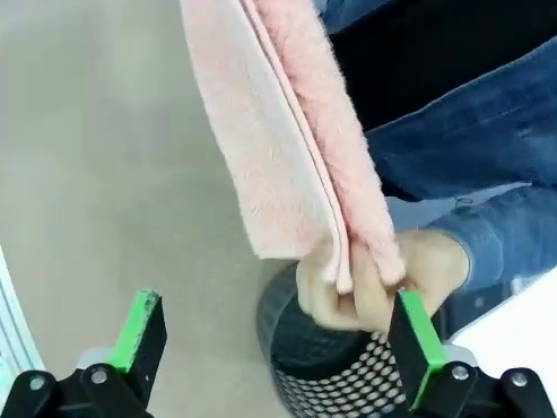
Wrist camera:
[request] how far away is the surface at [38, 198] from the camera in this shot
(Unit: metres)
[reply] 0.557
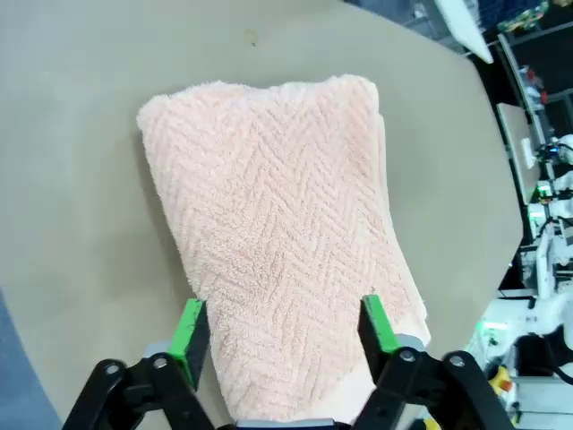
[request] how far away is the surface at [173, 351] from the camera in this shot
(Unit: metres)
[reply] 0.103
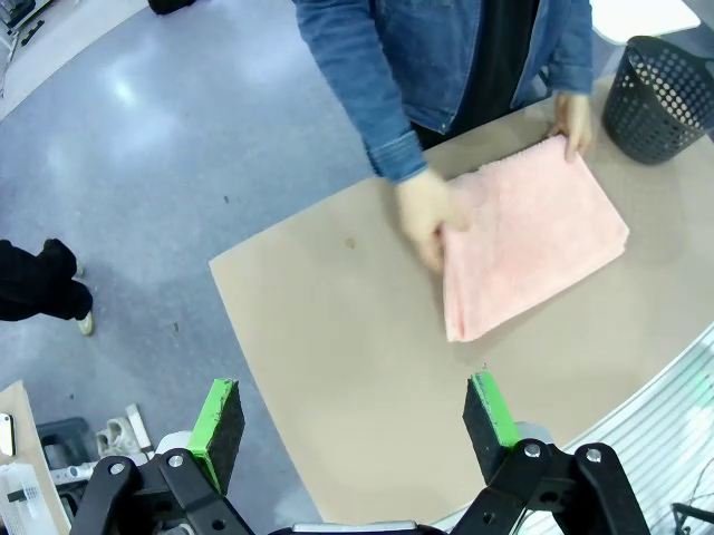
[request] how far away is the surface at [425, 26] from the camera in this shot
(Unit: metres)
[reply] 0.480
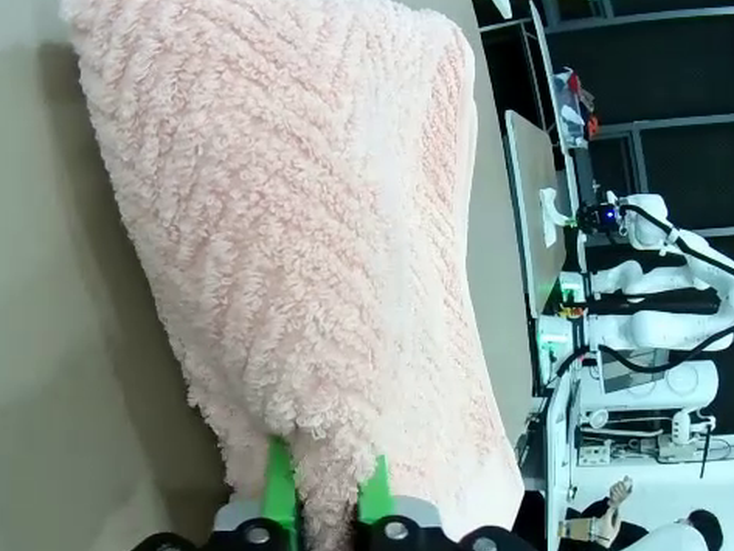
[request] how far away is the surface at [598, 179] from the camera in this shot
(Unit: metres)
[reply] 4.203
